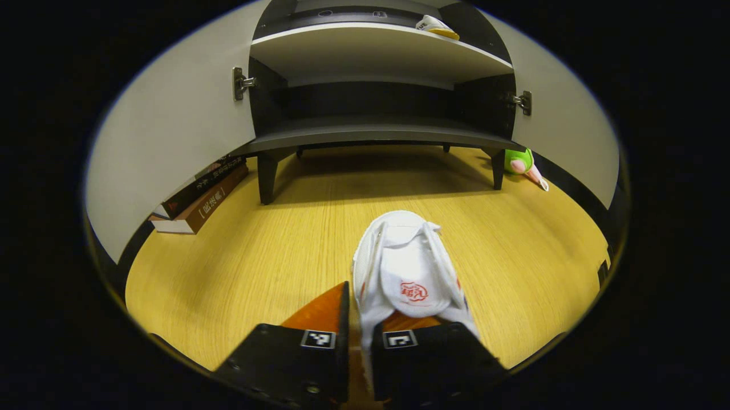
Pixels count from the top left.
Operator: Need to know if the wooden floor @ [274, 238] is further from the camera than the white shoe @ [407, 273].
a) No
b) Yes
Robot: b
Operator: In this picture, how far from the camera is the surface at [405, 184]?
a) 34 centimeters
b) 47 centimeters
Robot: a
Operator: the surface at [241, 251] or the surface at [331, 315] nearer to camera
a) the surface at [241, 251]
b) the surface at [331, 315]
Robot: b
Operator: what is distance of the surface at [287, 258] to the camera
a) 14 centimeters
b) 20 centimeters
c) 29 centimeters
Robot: b
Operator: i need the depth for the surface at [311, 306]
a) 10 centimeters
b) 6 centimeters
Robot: a
